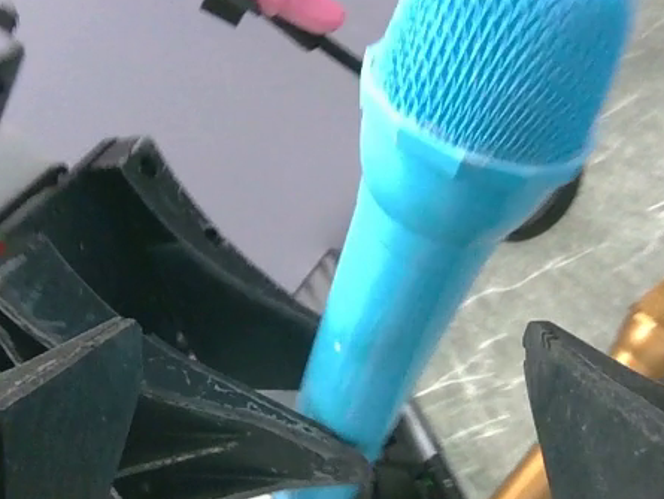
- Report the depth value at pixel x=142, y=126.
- 58.6 centimetres
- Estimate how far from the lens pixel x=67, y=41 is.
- 52.3 centimetres
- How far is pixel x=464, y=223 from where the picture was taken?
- 13.0 centimetres
